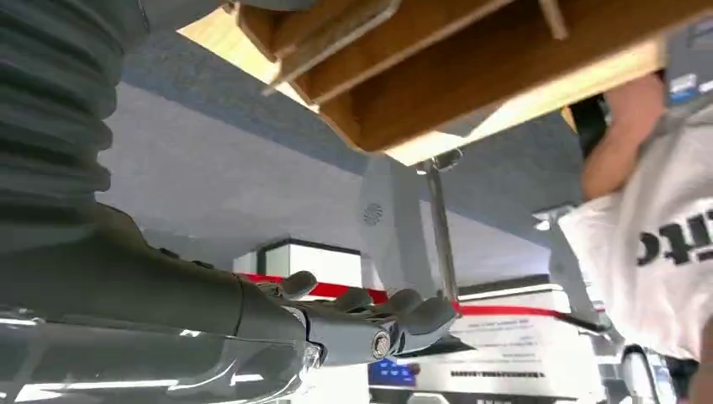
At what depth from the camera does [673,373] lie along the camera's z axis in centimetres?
145.9

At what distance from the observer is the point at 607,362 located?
6.35 m

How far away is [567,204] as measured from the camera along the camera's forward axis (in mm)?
3209

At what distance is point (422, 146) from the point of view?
1.519 ft
